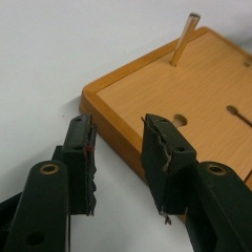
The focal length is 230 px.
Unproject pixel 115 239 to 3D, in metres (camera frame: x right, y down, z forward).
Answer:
(-0.006, 0.062, 0.125)

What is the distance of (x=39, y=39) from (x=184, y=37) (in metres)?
0.126

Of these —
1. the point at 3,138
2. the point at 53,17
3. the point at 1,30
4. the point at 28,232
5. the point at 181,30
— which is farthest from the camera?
the point at 181,30

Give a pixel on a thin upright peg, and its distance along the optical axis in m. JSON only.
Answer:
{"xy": [183, 40], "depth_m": 0.177}

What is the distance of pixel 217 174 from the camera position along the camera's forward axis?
0.238ft

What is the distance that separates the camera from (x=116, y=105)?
0.151 metres

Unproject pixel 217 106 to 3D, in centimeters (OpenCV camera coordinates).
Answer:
(6.7, -1.4, 17.7)

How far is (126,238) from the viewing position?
0.127 metres

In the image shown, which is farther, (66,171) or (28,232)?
(66,171)

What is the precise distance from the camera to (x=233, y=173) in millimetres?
74

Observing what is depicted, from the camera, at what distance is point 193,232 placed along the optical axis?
0.075m

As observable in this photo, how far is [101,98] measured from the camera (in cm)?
15.1

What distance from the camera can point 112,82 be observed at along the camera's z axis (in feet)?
0.530

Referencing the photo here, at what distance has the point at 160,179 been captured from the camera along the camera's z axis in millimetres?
84

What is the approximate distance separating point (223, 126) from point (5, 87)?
0.159 m

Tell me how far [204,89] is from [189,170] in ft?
0.395

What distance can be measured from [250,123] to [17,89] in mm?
172

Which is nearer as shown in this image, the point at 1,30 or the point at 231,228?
the point at 231,228
